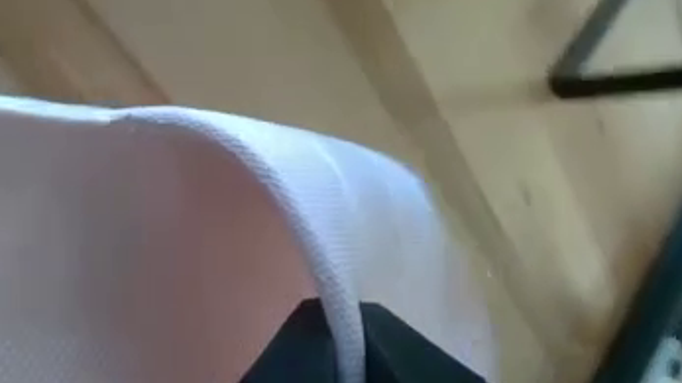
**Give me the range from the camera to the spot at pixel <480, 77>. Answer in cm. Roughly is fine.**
About 23 centimeters.

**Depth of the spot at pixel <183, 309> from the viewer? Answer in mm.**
The depth is 140 millimeters.

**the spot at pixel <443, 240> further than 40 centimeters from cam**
nope

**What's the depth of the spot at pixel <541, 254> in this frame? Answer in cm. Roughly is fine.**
About 26 centimeters from the camera.

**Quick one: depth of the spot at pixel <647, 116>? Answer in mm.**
It's 308 millimeters away.

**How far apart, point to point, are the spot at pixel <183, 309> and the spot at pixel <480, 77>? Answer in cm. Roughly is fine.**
They're about 14 centimeters apart.

